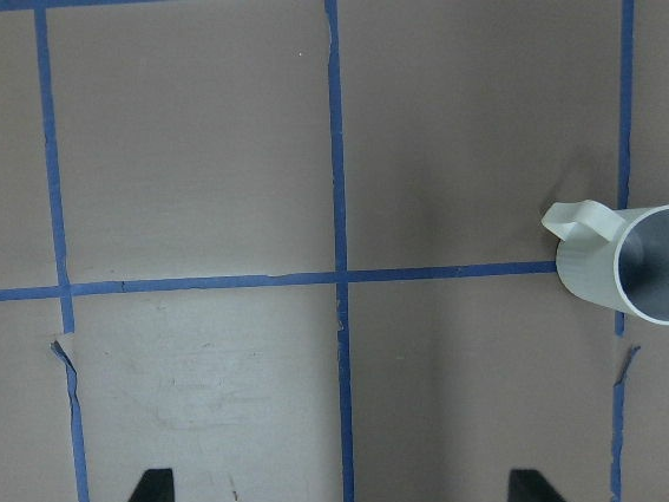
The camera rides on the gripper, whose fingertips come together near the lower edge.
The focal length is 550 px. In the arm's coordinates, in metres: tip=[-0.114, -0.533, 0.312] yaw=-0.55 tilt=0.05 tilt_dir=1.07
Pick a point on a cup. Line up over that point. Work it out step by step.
Cup: pixel (612, 254)
Where the gripper would land: (313, 327)
Gap right in the image ≈ 0.204 m
Gap up in the image ≈ 0.061 m
Image right, in the arm's axes = (cos(yaw), sin(yaw)) = (cos(-0.55), sin(-0.55)) = (0.853, -0.523)
Image up, in the arm's axes = (-sin(yaw), cos(yaw)) = (0.523, 0.853)
Move = gap right × image right + gap up × image up = 0.204 × (0.853, -0.523) + 0.061 × (0.523, 0.853) = (0.206, -0.055) m
New position = tip + move = (-0.114, -0.533) + (0.206, -0.055) = (0.092, -0.588) m
Distance to move = √(0.206² + (-0.055)²) = 0.213 m
Lined up already (within 0.02 m)? 0.213 ≥ 0.02, so no
